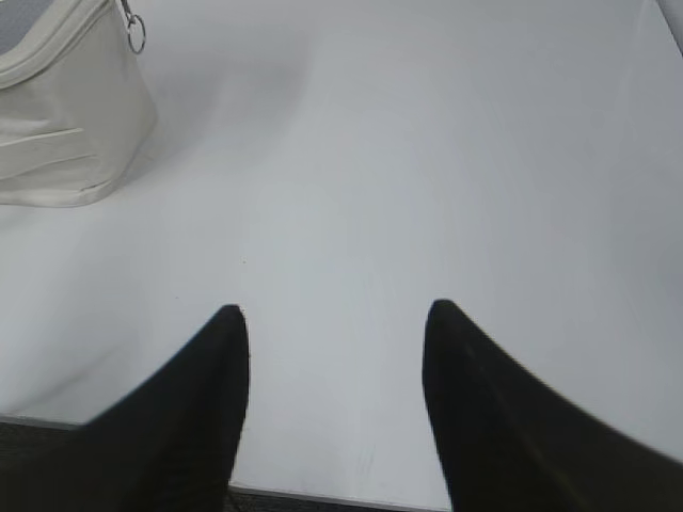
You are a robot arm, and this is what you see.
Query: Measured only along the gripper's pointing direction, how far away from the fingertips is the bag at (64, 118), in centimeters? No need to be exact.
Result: 27 cm
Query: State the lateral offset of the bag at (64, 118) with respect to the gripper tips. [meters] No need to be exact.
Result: Left by 0.18 m
